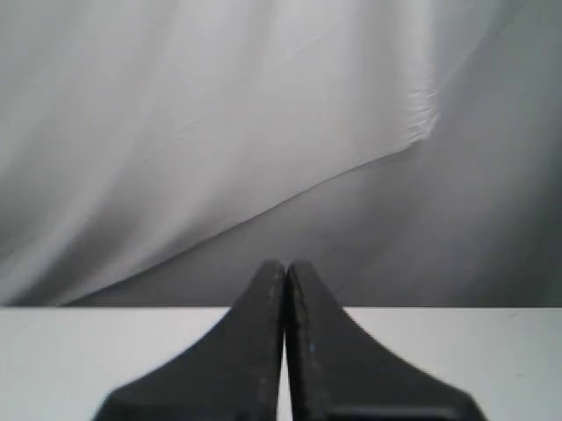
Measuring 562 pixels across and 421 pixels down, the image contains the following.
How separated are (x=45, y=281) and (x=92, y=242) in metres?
0.209

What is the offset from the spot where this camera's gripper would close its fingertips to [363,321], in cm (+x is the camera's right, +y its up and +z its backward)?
(12.9, -16.8, -56.4)

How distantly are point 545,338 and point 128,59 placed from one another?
2.732 feet

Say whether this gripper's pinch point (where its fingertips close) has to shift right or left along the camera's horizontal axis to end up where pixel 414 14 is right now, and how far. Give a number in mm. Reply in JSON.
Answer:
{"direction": "right", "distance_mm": 215}

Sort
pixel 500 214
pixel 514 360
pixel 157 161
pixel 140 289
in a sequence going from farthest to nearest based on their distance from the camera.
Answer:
pixel 140 289, pixel 157 161, pixel 500 214, pixel 514 360

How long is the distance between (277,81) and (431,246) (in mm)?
467

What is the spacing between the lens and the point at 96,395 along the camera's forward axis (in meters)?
0.629

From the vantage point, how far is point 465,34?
0.707 m

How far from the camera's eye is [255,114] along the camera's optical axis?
84.2 centimetres

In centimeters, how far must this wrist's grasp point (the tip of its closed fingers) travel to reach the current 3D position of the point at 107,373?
65.0

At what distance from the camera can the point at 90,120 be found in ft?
3.002

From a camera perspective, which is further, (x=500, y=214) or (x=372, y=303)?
(x=372, y=303)

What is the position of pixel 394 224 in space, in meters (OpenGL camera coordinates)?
(0.240, -0.066, -0.910)

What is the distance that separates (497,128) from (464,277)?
0.333 meters

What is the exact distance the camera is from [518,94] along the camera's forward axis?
74.0cm

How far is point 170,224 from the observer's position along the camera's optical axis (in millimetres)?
1006

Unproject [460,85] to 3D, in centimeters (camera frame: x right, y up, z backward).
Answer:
(30.9, 18.5, -74.7)

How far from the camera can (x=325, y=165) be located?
86.7 cm

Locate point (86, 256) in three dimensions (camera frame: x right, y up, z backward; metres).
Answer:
(-0.489, -0.160, -1.100)

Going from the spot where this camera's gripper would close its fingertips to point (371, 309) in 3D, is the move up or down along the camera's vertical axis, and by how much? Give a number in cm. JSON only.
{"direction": "down", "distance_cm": 15.5}

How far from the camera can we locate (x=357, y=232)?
36.87 inches

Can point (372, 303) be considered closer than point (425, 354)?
No

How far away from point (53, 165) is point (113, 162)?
0.484ft

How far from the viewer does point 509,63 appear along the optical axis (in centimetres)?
71.9

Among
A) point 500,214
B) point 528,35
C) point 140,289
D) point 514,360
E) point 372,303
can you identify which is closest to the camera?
point 514,360

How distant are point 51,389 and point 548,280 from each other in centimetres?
92.4
